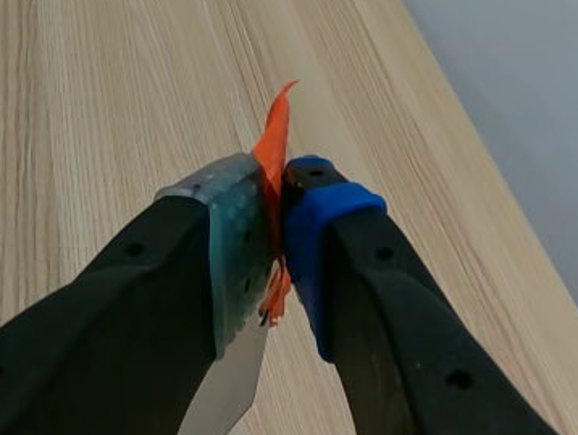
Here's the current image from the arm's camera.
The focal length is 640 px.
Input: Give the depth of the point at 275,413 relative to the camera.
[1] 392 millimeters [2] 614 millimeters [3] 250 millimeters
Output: 1
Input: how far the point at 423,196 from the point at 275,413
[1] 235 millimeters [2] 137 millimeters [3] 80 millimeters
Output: 1
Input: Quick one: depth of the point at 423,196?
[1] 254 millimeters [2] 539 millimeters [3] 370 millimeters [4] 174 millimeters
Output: 2
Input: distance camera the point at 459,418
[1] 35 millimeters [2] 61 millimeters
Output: 2
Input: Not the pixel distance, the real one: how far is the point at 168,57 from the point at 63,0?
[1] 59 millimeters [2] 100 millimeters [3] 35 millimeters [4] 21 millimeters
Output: 2
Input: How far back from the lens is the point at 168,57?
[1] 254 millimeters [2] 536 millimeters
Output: 2
